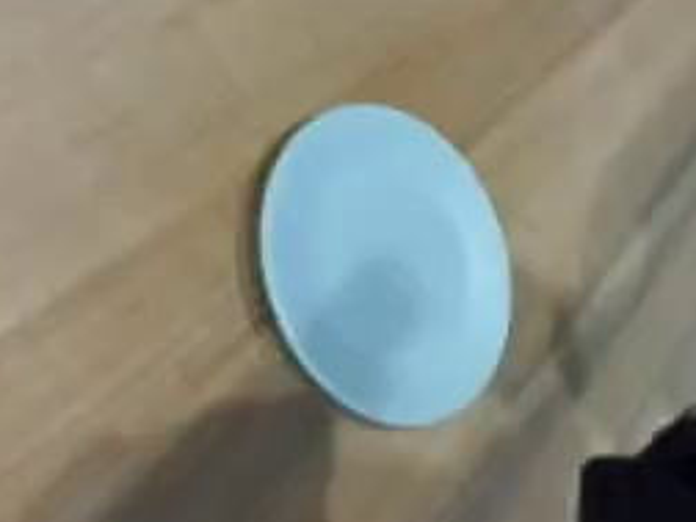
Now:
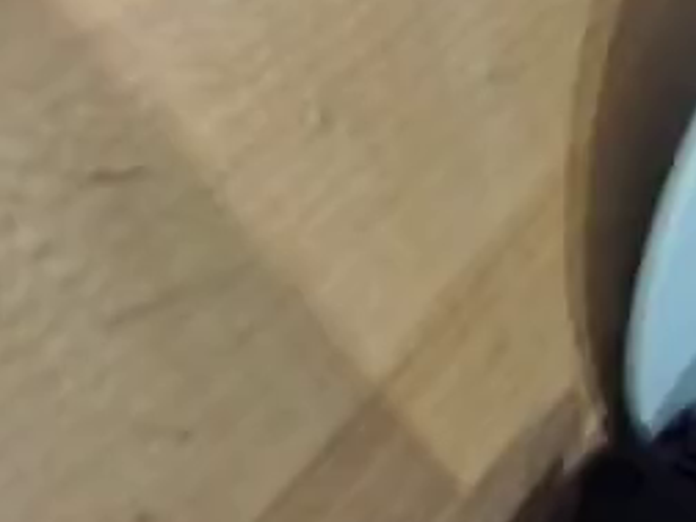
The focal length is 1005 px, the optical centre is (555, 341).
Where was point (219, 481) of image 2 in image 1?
out of view
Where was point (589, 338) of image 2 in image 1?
[204, 306]
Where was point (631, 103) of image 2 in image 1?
[225, 197]
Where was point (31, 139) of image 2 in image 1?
out of view
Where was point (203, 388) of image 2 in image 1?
out of view
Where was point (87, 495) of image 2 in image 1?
out of view
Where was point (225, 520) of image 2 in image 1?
out of view
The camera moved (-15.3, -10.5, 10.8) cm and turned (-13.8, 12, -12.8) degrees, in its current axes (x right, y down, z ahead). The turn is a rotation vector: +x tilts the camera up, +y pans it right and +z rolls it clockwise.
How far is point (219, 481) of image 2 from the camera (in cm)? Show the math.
In image 1: out of view, so can't triangulate
Depth by eye ≈ 8.9 cm
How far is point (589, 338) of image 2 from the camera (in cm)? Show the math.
In image 1: (204, 306)
Lens distortion: small
Corrected for the turn = (204, 306) rotated by (13.8, -12, 12.8) degrees = (-31, -77)
Parallax in x = -31 - 589 = -620 px
Pixels from centre = -31 - 555 = -586 px
Depth = (focal length × move right - pixels from centre × move ahead) / parallax = (1005 × (-15.3) - (-586) × 10.8) / (-620) = (-15376.5 - (-6328.8)) / (-620) = -9047.7 / (-620) = 14.6 cm
